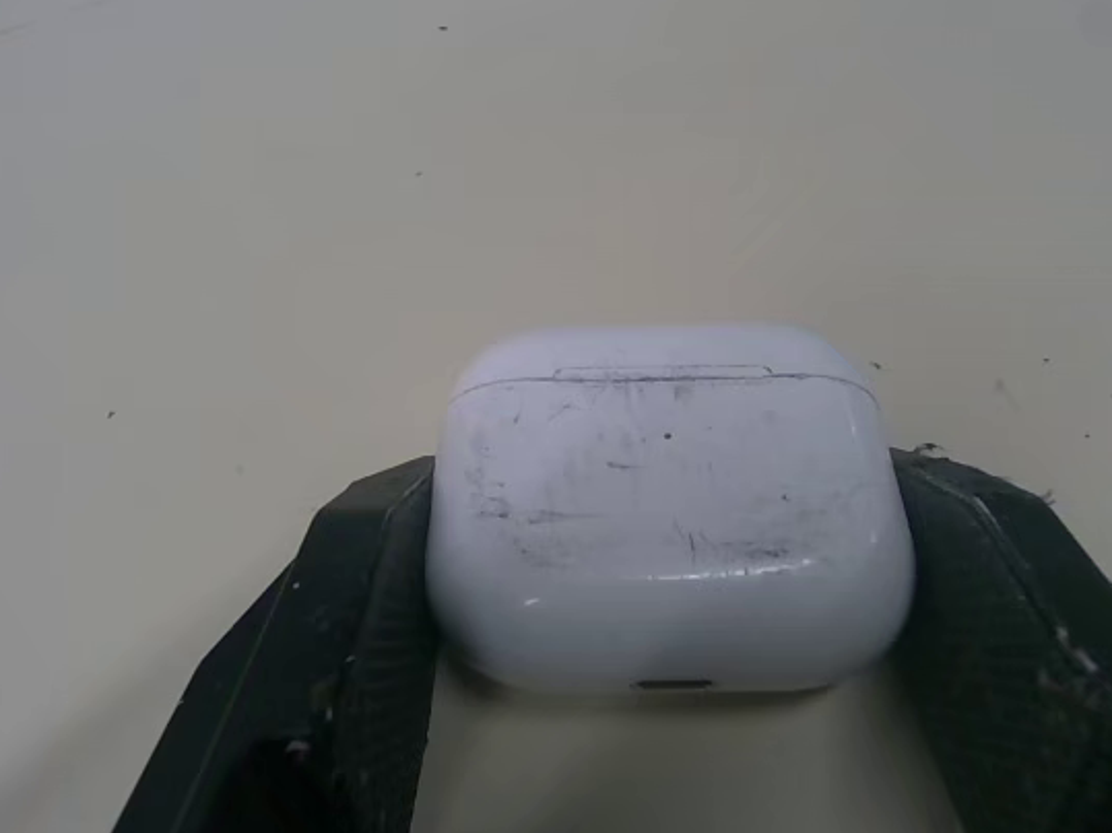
Set the gripper width for the earbud case: how wide is it, in centimetres? Roughly is fine. Don't use digits.
Answer:
Five centimetres.
